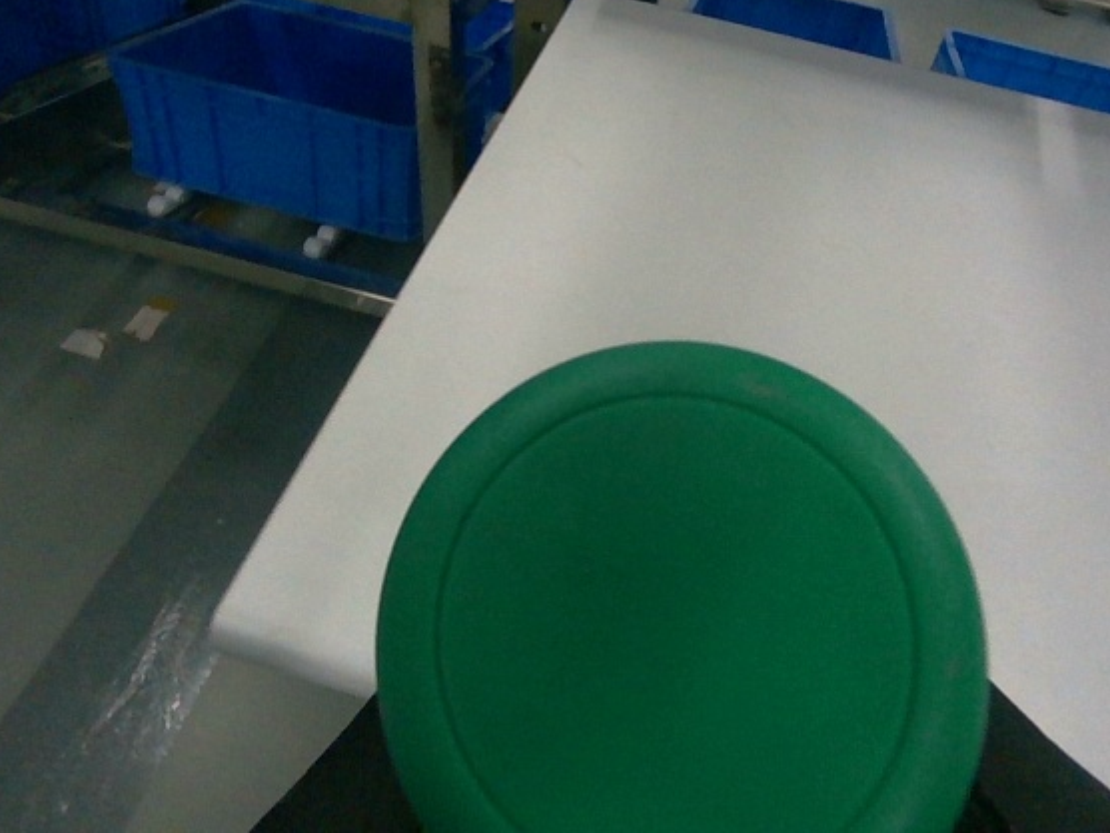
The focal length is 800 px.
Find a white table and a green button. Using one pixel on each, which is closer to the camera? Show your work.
White table: pixel (839, 212), depth ≈ 45.4 cm
Green button: pixel (683, 594), depth ≈ 6.4 cm
Depths: 6.4 < 45.4
Closer to the camera: green button
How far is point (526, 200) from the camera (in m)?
0.43
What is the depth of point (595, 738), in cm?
6.2
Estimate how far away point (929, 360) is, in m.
0.39
